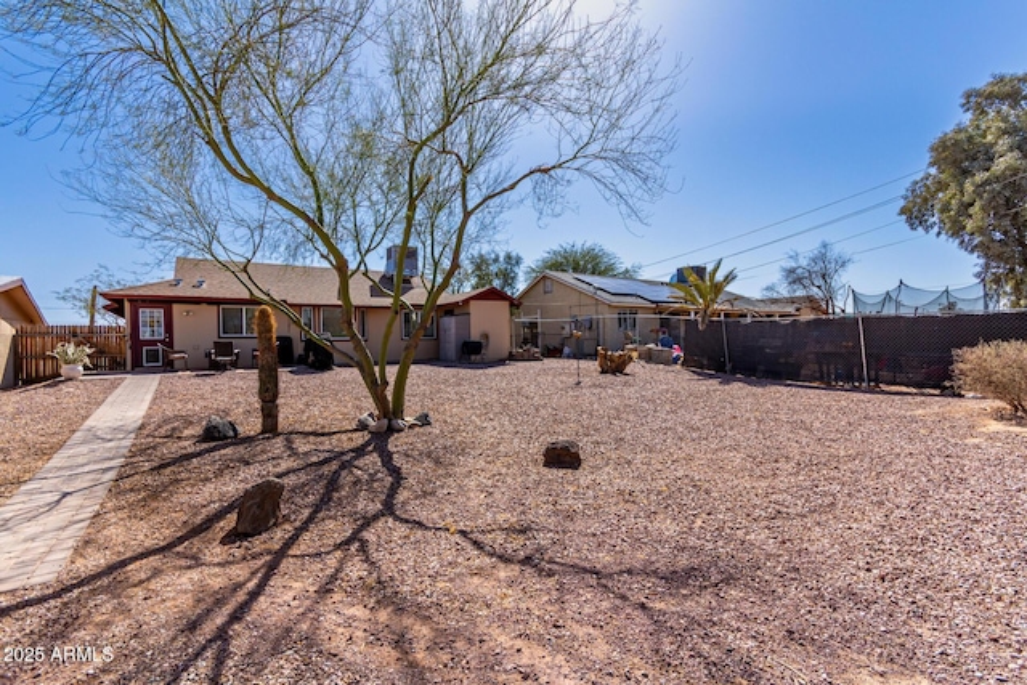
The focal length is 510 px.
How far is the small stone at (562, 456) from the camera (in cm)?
520.3
